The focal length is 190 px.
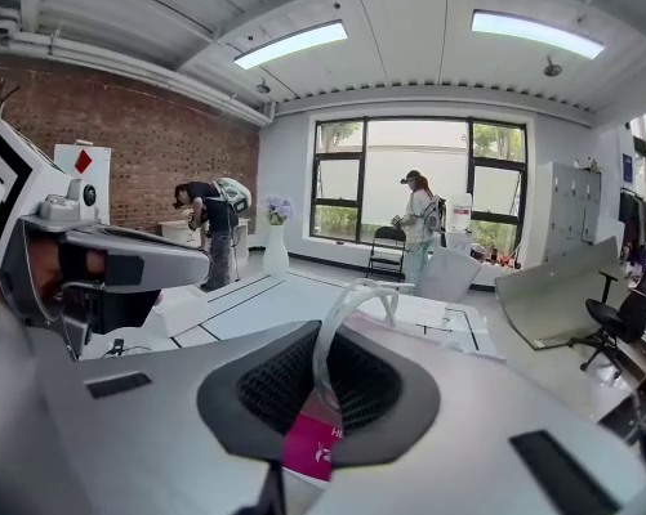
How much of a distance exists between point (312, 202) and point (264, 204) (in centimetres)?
287.5

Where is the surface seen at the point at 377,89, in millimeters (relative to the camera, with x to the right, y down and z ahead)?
(800, -2442, 2159)

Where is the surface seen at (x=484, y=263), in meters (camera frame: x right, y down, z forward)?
(2.306, 0.153, 2.333)

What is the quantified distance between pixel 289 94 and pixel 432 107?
228.6cm

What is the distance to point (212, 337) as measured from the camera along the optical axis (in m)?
0.397

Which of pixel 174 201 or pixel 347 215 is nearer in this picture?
pixel 174 201

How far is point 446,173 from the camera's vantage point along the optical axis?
245.9 centimetres

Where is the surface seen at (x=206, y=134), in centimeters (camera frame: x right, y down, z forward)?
(-179.2, -181.0, 234.0)

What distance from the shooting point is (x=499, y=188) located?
86.63 inches

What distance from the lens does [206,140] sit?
237.4cm

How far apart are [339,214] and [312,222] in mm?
552

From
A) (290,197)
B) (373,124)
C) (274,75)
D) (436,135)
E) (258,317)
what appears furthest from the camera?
(290,197)

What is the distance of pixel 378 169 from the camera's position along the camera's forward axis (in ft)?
9.432

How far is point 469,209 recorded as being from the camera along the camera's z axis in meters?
1.991

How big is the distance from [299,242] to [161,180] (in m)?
2.375

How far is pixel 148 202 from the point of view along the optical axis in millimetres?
1918

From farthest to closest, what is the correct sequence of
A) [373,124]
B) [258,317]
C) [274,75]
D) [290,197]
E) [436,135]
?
[290,197]
[373,124]
[436,135]
[274,75]
[258,317]

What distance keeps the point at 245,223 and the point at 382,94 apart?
2.887 metres

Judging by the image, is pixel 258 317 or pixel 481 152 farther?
pixel 481 152

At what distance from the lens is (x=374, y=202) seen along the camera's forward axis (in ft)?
9.973

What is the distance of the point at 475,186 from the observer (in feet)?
7.702

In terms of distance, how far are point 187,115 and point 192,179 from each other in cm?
94.3

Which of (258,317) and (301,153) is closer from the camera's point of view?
(258,317)
